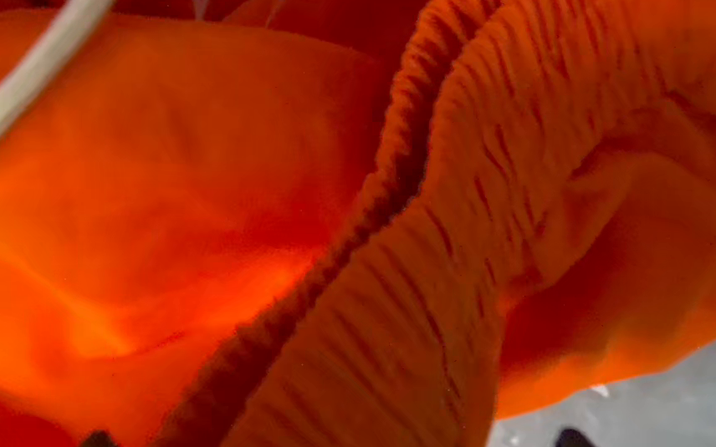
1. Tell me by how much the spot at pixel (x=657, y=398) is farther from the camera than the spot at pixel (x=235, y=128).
65 mm
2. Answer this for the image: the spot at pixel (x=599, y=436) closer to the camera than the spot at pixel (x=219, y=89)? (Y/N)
N
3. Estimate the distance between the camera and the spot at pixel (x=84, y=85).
91 mm
